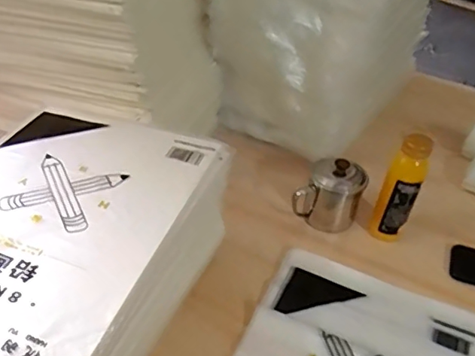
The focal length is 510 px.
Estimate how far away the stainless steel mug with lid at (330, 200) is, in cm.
82.5
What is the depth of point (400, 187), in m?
0.747
